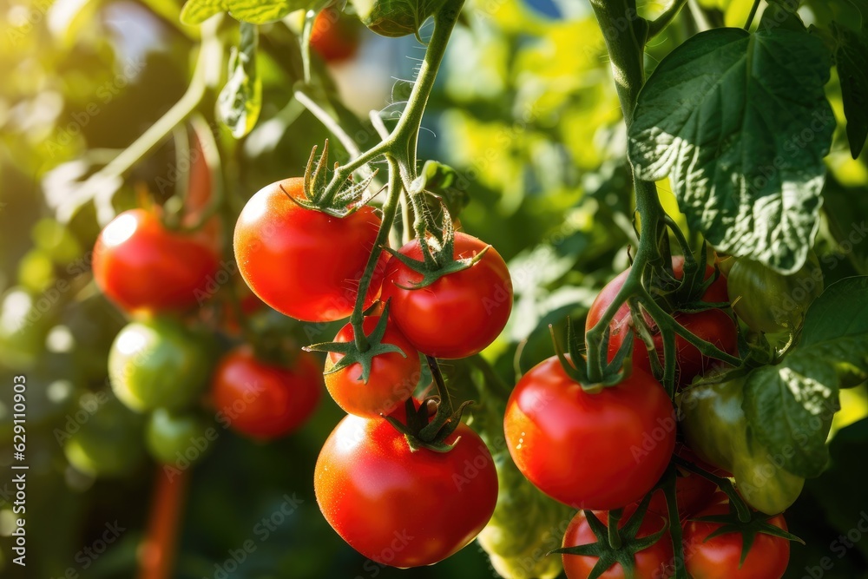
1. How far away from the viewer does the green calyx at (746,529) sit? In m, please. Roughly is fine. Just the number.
0.44
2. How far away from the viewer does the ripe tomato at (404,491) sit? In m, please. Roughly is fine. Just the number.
0.47
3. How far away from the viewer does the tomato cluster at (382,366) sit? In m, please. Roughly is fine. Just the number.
0.45
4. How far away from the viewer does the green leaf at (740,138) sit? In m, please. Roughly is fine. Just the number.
0.42
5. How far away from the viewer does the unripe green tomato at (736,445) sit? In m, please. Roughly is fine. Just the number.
0.42
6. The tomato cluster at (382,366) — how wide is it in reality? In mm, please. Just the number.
111
